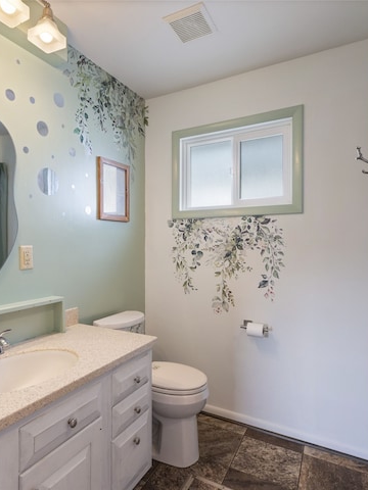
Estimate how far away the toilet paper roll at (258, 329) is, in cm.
199.8
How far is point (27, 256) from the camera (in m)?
1.542
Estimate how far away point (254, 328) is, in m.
2.016
